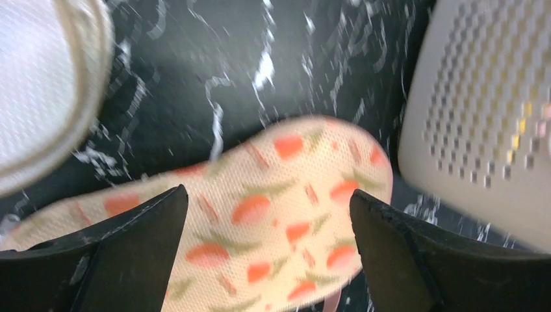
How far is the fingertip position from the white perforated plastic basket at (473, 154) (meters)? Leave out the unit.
0.164
